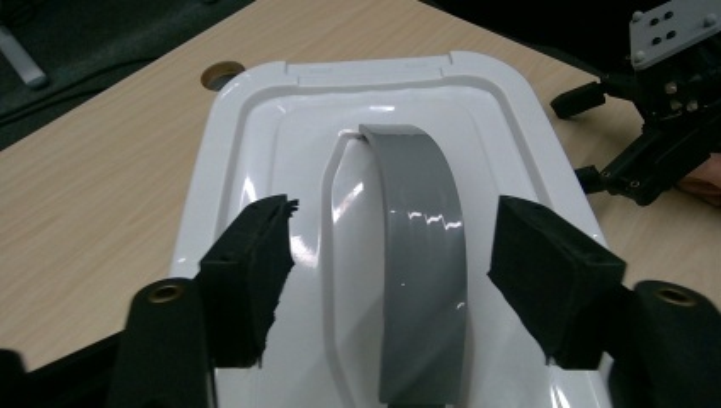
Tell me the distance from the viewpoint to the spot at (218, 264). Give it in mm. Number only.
70
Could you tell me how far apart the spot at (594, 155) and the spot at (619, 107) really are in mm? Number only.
75
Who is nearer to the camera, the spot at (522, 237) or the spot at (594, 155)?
spot at (522, 237)
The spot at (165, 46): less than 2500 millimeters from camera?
yes
